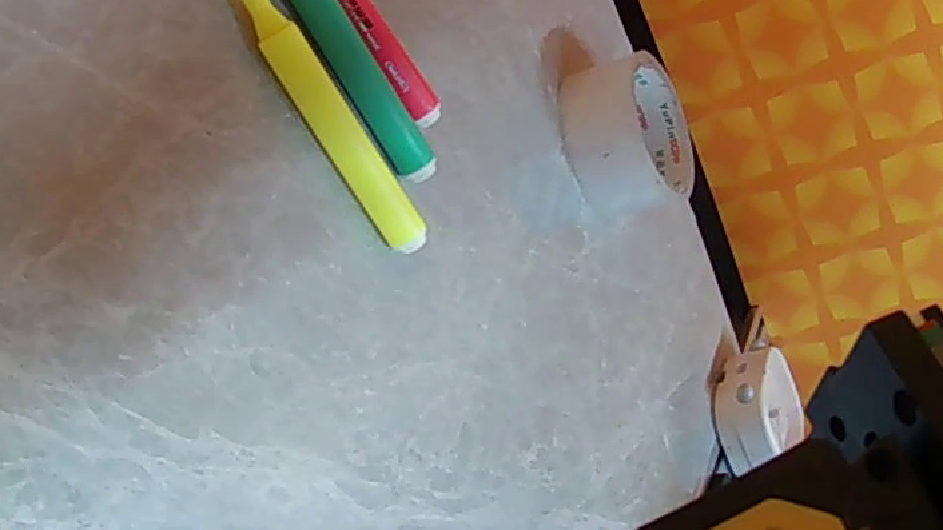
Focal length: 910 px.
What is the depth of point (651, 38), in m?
0.71
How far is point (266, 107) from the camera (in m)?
0.30
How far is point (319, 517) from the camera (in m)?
0.27
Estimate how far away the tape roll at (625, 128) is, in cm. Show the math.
Actual size ~ 8.3 cm
Opposite edges: (601, 64), (649, 204)
Size in pixels = sqrt((649 - 601)**2 + (204 - 64)**2) = 148 px
Depth = focal length * actual size / size in pixels = 910 * 8.3 / 148 = 51.0 cm
